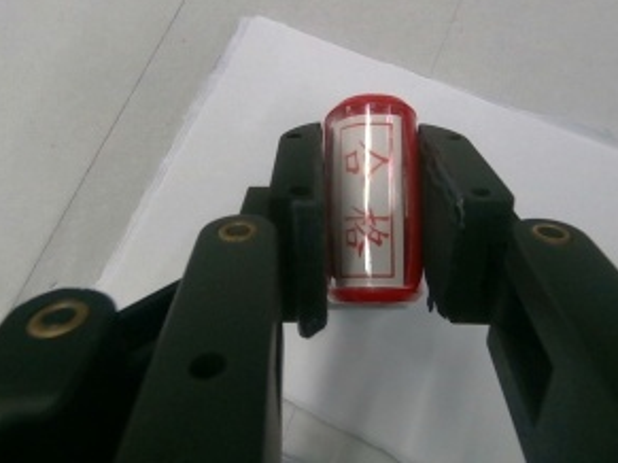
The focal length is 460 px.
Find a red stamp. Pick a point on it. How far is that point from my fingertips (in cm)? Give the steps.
Where the fingertips would meet: pixel (358, 188), depth ≈ 10.8 cm
Red stamp: pixel (370, 209), depth ≈ 10.3 cm
Ahead = object depth - fingertip depth = 10.3 - 10.8 = -0.5 cm
Right of the fingertips ≈ 0.3 cm
Down from the fingertips ≈ 0.5 cm
Distance = √(ahead² + right² + down²) = √((-0.5)² + 0.3² + 0.5²) = 0.8 cm
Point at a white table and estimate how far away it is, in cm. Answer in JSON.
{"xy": [26, 90], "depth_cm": 15.7}
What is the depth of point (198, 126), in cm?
15.0
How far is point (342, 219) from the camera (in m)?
0.10
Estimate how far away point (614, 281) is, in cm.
6.7
